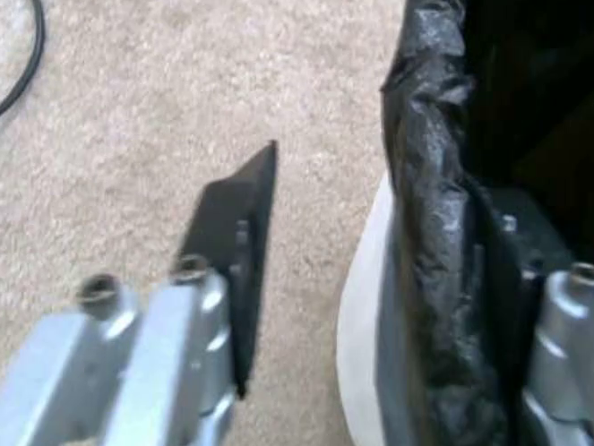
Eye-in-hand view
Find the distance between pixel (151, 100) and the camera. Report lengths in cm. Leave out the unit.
38.4
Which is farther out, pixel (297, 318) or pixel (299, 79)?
pixel (299, 79)
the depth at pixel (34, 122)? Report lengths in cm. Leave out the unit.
36.7
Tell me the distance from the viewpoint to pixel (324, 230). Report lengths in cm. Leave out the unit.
37.1
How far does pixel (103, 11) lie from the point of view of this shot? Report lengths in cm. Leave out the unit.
40.1
